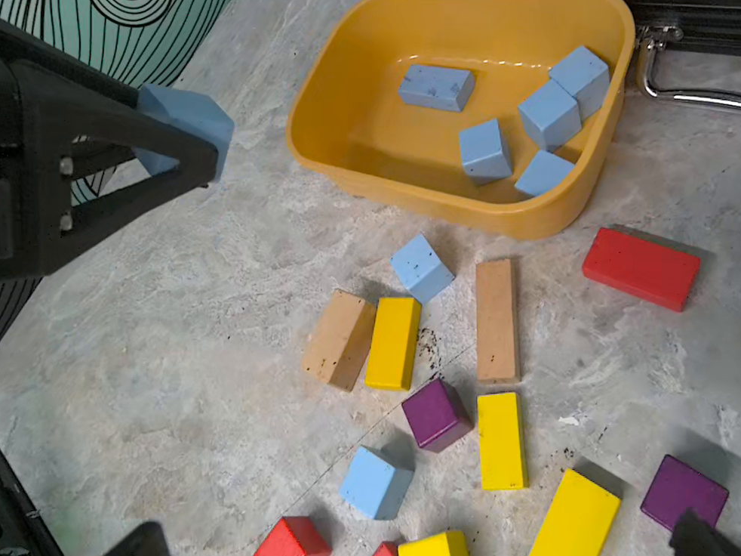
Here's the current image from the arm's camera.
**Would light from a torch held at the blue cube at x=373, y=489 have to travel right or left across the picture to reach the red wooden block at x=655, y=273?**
right

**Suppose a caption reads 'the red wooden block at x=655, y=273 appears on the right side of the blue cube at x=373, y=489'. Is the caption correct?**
yes

